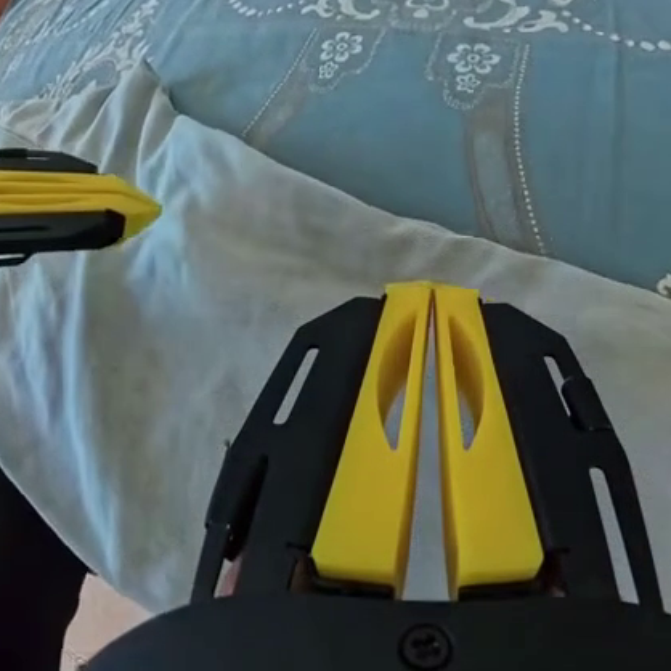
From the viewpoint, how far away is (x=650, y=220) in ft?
0.801

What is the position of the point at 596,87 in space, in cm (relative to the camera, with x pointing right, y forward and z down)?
(20.0, 28.0, -19.8)

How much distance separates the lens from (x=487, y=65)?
12.54 inches

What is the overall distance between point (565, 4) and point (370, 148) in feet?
0.804

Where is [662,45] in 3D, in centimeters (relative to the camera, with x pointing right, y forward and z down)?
(27.3, 26.7, -25.3)

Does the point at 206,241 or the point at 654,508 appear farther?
the point at 206,241

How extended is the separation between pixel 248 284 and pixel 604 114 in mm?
295

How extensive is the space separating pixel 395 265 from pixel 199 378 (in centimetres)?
15.2

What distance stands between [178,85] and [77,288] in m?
0.253

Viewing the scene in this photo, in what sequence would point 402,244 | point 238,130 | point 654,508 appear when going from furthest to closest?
point 238,130 → point 402,244 → point 654,508

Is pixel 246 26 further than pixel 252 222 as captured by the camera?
Yes

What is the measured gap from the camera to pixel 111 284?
0.345m

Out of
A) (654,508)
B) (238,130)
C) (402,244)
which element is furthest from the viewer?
(238,130)

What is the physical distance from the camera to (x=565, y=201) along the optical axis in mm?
269

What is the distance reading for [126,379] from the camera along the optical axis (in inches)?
12.52

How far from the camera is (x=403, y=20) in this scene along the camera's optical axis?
36.3cm

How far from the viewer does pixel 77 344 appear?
0.340m

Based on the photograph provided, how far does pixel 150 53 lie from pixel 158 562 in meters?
0.559

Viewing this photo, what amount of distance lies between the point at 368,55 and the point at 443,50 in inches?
2.77

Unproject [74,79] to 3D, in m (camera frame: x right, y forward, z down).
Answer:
(-0.399, 0.544, -0.355)

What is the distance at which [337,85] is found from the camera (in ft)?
1.195

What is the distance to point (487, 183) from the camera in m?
0.292

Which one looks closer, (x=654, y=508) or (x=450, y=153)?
(x=654, y=508)
